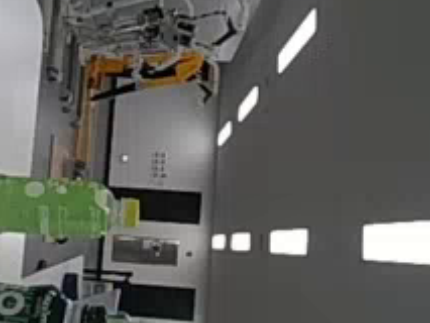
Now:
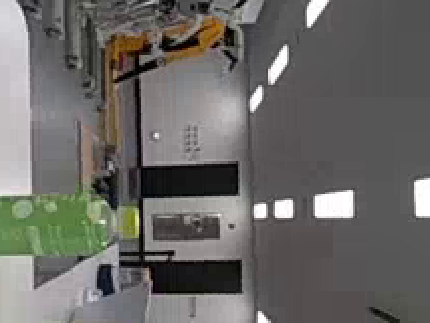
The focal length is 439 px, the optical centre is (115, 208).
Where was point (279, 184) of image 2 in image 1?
[237, 217]
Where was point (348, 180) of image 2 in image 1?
[303, 220]
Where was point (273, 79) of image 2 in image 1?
[242, 117]
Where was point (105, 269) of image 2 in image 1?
[71, 277]
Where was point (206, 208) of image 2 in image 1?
[167, 234]
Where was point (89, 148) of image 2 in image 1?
[60, 160]
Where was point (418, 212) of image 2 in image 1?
[365, 256]
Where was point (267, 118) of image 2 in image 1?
[233, 152]
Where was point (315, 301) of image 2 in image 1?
out of view
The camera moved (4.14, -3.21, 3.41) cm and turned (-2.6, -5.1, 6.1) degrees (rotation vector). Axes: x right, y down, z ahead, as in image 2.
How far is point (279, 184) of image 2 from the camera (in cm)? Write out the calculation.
In image 1: (237, 217)
Lens distortion: small
Corrected for the turn = (237, 217) rotated by (2.6, 5.1, -6.1) degrees = (280, 182)
Shift in y = 182 − 184 = -2 px, too small to triangulate
Estimated depth ≈ 772.9 cm
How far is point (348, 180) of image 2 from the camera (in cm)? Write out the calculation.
In image 1: (303, 220)
Lens distortion: small
Corrected for the turn = (303, 220) rotated by (2.6, 5.1, -6.1) degrees = (350, 177)
Shift in y = 177 − 180 = -3 px, too small to triangulate
Estimated depth ≈ 460.3 cm
